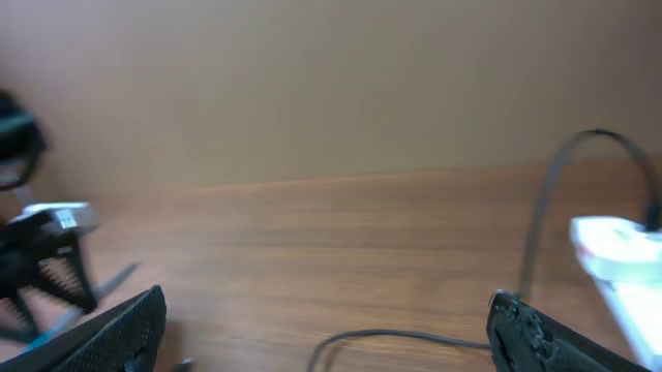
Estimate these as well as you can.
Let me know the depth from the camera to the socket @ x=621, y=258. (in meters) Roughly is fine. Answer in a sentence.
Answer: The socket @ x=621, y=258 appears at a camera distance of 0.27 metres.
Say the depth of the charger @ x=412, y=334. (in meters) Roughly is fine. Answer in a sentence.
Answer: The distance between the lens and the charger @ x=412, y=334 is 0.30 metres.
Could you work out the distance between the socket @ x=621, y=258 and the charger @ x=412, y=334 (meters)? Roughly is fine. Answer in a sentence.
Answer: Taking depth into account, the socket @ x=621, y=258 and the charger @ x=412, y=334 are 0.18 metres apart.
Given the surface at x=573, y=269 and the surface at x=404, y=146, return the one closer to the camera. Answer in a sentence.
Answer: Measured from the camera, the closer of the surface at x=573, y=269 and the surface at x=404, y=146 is the surface at x=573, y=269.
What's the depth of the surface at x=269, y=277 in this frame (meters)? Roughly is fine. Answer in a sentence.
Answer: The estimated depth of the surface at x=269, y=277 from the camera is 0.42 metres.
